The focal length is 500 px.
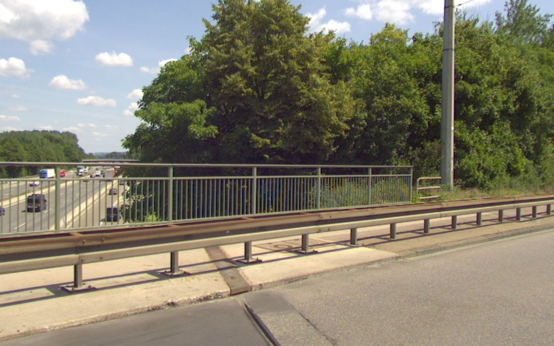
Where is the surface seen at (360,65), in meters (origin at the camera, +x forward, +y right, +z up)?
(20.21, 3.20, 4.06)

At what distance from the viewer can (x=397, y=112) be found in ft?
71.4

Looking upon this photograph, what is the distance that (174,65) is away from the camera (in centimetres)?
2091

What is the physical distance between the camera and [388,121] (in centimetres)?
2094

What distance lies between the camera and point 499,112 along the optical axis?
24.9 metres

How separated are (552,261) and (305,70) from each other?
35.0ft

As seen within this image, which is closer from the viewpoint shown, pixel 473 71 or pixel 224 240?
pixel 224 240

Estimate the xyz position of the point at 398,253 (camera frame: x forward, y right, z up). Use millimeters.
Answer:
(8902, 2040, -1323)

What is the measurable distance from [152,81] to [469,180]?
44.9ft

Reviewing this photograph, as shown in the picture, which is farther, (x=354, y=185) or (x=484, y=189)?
(x=484, y=189)

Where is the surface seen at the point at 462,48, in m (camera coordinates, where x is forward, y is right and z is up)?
(24.63, 8.53, 5.59)

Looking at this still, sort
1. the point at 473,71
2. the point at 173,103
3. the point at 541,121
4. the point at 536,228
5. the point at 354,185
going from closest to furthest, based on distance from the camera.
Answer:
the point at 536,228 → the point at 173,103 → the point at 354,185 → the point at 473,71 → the point at 541,121

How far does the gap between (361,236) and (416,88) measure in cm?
1481

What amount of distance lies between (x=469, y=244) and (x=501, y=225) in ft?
10.9

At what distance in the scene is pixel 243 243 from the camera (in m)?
6.86

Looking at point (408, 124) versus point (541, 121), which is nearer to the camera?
point (408, 124)

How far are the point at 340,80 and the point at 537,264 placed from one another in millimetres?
13900

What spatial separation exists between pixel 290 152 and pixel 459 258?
10.6m

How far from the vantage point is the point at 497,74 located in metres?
27.5

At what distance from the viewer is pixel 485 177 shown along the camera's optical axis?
74.7ft

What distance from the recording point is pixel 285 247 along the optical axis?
28.2ft

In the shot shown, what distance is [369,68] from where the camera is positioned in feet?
67.6

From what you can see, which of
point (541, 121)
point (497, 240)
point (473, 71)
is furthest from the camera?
point (541, 121)
